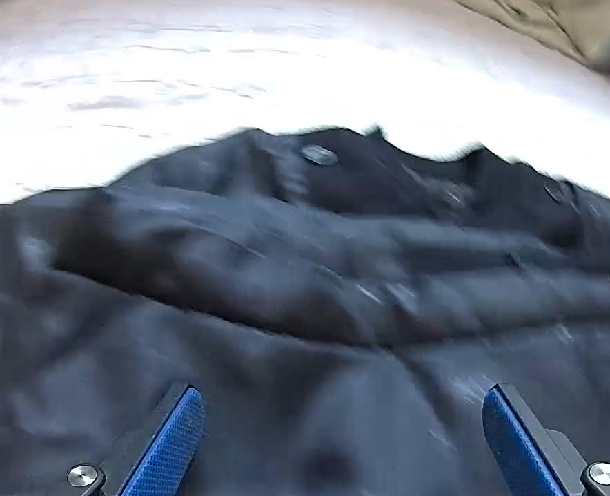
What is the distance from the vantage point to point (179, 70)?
0.367m

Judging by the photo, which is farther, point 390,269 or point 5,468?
point 390,269

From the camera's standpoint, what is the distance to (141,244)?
0.555ft

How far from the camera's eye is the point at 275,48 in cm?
41.8

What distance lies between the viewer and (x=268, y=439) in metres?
0.142

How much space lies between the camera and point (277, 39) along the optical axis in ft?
1.414

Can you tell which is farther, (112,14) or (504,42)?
(504,42)

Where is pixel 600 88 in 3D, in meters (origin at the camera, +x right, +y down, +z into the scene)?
(0.504, -0.291, 0.564)

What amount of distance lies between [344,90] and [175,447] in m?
0.356

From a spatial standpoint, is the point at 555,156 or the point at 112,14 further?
the point at 112,14

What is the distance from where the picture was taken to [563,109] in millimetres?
455

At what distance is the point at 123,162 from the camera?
0.284m

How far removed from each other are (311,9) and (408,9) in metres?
0.183

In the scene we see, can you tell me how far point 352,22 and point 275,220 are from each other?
16.77 inches

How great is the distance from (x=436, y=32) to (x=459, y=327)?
517 millimetres

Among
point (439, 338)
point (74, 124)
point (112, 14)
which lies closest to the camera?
point (439, 338)

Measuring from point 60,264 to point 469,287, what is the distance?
0.624 ft

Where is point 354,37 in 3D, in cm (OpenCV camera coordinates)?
(5.5, -25.8, 46.8)

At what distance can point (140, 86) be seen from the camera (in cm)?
34.4

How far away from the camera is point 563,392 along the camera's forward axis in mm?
171

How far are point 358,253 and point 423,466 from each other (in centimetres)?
9.7

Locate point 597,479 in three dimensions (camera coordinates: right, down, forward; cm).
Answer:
(5.6, 4.4, 5.8)

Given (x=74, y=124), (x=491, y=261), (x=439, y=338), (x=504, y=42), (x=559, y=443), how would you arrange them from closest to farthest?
(x=559, y=443) → (x=439, y=338) → (x=491, y=261) → (x=74, y=124) → (x=504, y=42)
